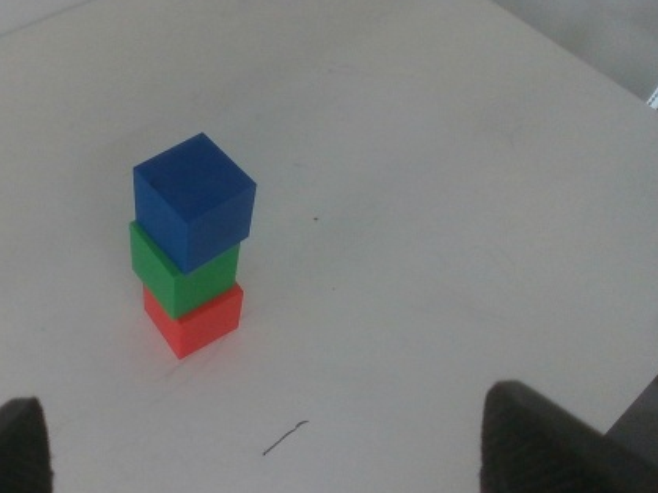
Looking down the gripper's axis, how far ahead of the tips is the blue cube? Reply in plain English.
The blue cube: 11 in.
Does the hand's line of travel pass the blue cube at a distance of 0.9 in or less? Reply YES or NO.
NO
